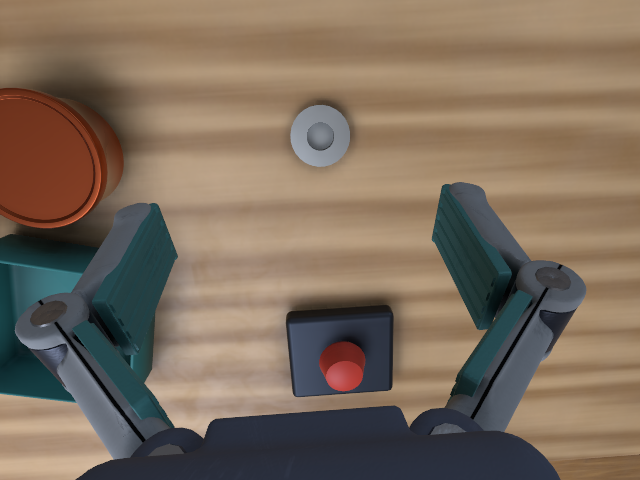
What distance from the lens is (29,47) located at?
0.301 metres

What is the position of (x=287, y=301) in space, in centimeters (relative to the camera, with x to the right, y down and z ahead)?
(-3.4, 6.4, 38.9)

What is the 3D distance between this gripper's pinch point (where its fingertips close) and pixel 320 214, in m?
0.223

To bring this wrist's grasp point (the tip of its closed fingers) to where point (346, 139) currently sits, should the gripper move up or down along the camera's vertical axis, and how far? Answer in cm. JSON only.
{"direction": "up", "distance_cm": 8.0}

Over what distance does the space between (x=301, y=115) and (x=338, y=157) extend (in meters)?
0.048

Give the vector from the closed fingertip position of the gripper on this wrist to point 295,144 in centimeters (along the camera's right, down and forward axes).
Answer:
(-1.5, -7.6, 19.1)

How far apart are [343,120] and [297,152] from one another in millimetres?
48

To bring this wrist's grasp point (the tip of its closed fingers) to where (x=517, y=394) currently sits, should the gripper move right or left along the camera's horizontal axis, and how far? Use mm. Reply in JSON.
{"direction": "right", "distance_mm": 48}

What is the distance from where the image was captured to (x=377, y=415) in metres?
0.060

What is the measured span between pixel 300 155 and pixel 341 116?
0.158 feet

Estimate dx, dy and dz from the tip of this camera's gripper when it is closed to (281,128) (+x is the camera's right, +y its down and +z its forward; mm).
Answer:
(-28, -91, 194)

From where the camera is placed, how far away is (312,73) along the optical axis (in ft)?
1.035

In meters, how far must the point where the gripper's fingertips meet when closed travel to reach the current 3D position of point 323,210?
0.222

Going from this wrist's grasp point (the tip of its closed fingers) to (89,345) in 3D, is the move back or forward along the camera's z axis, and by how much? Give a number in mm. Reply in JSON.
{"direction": "back", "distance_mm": 53}

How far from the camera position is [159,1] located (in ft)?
0.962

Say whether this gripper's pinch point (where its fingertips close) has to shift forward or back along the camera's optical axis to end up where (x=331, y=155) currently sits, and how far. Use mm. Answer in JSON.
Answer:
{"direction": "forward", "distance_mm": 196}

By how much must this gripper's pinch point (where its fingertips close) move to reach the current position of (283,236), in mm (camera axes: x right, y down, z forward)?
(-29, 4, 228)

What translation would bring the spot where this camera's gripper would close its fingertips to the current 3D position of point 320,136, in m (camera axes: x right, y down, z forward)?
(0.007, -0.085, 0.197)

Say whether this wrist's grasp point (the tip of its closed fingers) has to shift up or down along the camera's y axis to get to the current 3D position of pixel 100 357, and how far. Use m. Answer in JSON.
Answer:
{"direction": "down", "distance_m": 0.033}

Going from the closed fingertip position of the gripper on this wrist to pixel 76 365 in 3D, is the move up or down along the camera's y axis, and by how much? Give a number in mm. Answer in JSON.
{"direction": "down", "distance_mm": 36}
